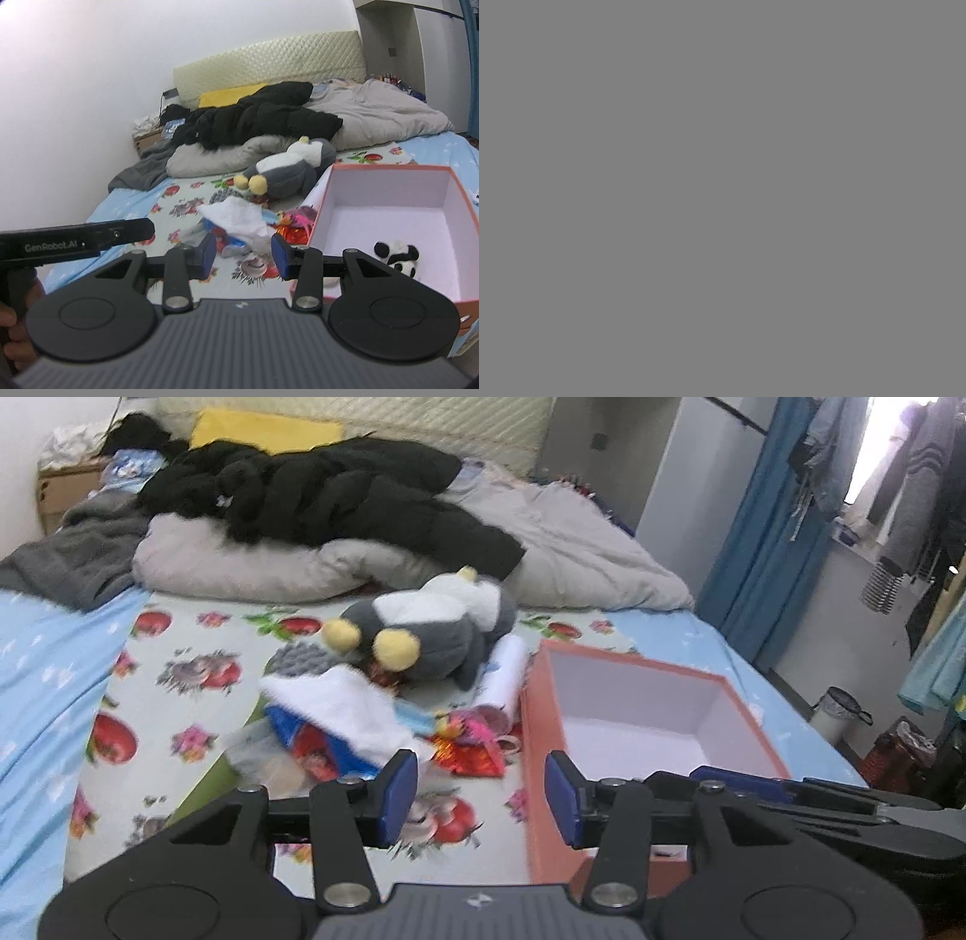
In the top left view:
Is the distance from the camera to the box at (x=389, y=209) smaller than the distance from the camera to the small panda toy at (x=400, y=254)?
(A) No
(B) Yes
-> (A)
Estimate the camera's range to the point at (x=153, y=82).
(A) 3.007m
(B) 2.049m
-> (B)
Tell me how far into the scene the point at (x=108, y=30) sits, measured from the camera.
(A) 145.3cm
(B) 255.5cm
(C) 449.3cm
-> (A)
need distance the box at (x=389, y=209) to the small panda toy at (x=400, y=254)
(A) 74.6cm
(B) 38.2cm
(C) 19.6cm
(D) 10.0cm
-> (C)
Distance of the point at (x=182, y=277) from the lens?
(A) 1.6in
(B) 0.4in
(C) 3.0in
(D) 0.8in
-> (C)
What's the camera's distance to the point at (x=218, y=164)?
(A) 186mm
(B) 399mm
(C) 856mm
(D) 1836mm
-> (C)
